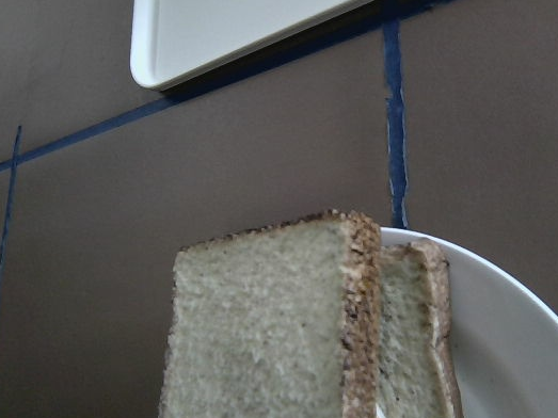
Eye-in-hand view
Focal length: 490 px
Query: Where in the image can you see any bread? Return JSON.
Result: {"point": [256, 359]}
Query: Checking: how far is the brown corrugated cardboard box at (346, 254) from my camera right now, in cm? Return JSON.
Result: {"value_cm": null}
